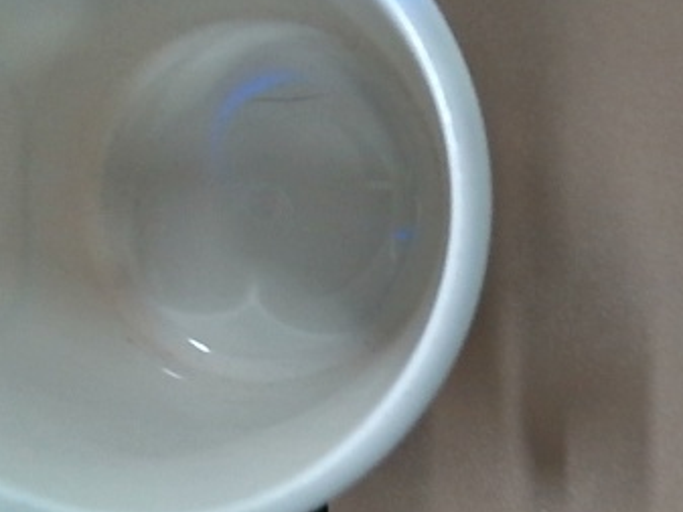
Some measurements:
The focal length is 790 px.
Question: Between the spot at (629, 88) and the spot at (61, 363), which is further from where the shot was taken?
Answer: The spot at (629, 88)

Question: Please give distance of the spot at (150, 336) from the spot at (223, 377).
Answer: 21 mm

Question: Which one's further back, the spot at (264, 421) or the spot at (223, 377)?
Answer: The spot at (223, 377)

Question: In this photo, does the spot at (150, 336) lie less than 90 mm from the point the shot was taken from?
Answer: No

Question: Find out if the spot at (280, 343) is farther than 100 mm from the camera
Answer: Yes

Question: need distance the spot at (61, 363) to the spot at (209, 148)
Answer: 66 mm

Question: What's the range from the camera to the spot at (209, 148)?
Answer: 192 mm

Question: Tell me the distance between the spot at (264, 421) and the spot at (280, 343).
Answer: 43 mm

